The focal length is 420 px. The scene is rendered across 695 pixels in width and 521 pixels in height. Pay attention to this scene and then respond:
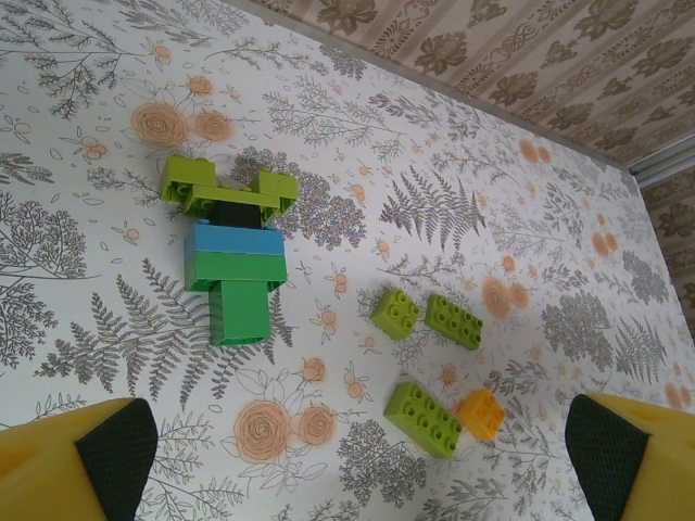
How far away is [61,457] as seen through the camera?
67 mm

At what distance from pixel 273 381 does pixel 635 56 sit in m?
0.63

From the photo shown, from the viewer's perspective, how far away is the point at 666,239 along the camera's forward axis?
2.660 ft

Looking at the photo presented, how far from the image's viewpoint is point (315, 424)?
12.19 inches

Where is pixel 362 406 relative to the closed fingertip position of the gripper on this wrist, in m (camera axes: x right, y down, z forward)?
(0.007, 0.081, 0.241)

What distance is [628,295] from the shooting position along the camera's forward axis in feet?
2.07

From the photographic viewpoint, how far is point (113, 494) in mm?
80

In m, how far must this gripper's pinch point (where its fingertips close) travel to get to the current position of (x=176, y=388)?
0.21

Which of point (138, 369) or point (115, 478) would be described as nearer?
point (115, 478)

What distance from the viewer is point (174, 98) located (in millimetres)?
336

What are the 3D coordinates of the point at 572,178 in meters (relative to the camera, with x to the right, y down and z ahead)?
(0.348, -0.130, 0.661)

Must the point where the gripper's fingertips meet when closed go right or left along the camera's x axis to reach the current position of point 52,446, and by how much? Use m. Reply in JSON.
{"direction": "left", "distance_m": 0.051}

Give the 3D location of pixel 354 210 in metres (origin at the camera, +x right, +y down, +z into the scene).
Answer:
(0.003, -0.048, 0.398)

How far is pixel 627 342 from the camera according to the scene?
58.4cm

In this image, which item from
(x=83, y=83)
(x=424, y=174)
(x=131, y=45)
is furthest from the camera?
(x=424, y=174)

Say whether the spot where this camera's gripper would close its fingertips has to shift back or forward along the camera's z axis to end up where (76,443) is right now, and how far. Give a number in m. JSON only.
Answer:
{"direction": "back", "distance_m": 0.023}

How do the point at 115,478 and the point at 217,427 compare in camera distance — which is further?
the point at 217,427

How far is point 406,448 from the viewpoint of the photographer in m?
0.34

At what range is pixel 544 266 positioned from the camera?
537 mm

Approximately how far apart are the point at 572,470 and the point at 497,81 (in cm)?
49.7

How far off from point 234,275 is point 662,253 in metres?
0.87

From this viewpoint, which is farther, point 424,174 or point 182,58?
point 424,174

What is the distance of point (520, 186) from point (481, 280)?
186 millimetres

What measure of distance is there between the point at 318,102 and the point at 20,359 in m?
0.32

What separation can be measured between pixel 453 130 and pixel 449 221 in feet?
0.45

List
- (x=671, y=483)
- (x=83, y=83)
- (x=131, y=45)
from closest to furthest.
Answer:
(x=671, y=483) → (x=83, y=83) → (x=131, y=45)

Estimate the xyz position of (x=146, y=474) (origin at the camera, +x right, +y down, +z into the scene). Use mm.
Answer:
(-45, 47, 92)
